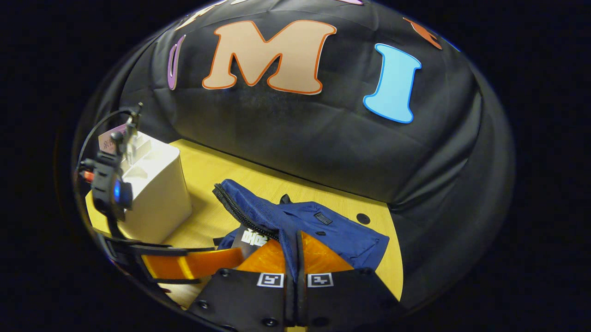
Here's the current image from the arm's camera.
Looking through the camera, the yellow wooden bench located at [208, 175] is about 44.5 centimetres away.
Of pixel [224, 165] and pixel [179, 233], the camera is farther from pixel [224, 165].
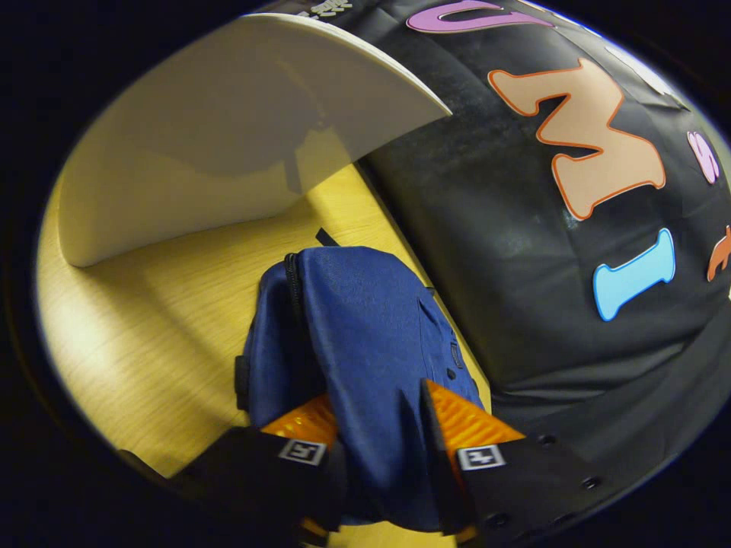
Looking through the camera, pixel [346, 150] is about 15.1 centimetres away.
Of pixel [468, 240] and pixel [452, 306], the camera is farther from pixel [452, 306].
